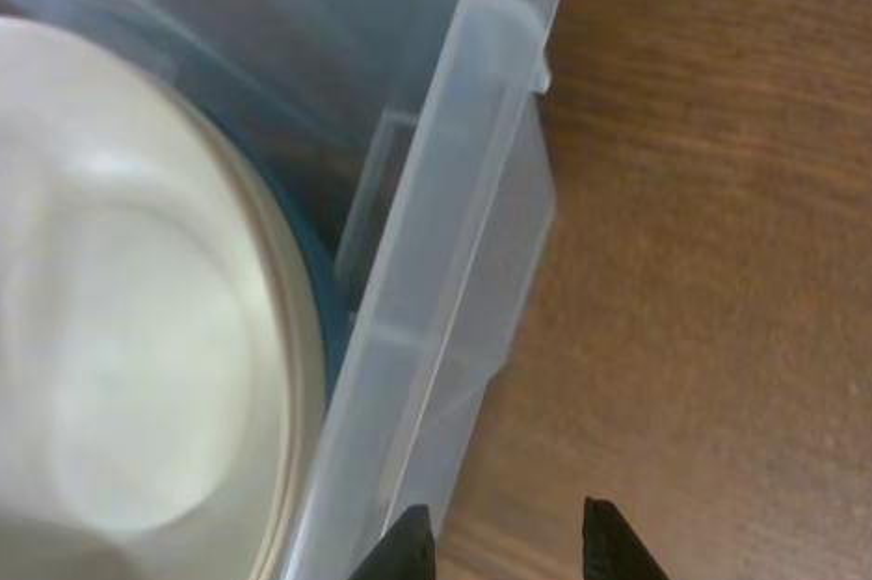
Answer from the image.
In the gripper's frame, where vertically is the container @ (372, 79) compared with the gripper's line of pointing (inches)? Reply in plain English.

Target offset 2.3 inches up.

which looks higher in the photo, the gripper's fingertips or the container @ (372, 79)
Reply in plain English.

The container @ (372, 79) is higher in the photo.

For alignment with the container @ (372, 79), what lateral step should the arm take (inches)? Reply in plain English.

Something like 1.8 inches to the left.

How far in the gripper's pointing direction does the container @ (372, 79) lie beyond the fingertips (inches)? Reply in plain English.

Roughly 6.8 inches.

